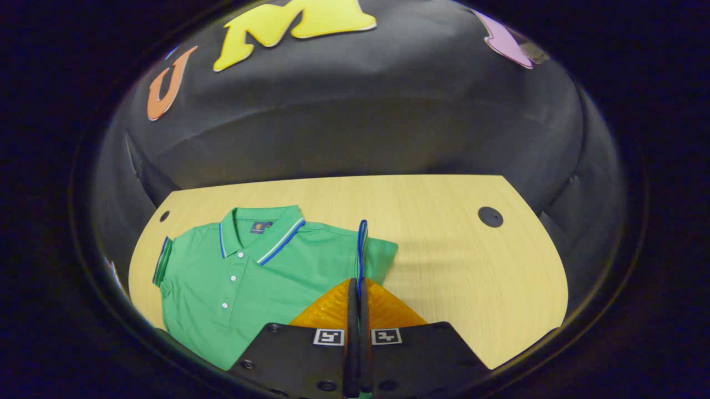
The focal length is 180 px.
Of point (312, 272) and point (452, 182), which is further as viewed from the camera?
point (452, 182)

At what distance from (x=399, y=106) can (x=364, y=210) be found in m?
0.222

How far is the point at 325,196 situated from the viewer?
34.4 centimetres

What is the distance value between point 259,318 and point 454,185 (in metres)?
0.439

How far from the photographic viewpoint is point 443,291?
17.7 centimetres

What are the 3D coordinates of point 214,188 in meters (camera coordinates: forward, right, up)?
(0.398, -0.412, 0.052)

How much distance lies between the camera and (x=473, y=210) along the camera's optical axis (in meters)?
0.283

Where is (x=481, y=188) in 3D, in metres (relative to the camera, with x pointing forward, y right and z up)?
(0.332, 0.284, 0.042)

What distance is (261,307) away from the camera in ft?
0.537

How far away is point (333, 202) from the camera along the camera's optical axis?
1.072ft

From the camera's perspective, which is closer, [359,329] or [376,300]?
[359,329]

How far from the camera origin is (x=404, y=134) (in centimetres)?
31.1

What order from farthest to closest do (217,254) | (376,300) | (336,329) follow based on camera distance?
(217,254), (376,300), (336,329)

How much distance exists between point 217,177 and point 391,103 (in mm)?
494

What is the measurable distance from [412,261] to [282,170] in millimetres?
347

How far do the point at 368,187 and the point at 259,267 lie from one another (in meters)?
0.262

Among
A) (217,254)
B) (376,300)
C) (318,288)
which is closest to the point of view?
(376,300)

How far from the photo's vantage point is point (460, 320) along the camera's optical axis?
14.0 cm

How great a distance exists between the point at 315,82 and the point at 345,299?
347 millimetres

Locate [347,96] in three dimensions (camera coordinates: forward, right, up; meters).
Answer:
(0.258, -0.015, 0.215)

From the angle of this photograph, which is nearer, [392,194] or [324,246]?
[324,246]

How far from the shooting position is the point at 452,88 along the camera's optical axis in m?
0.221

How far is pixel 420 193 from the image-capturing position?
33.2cm
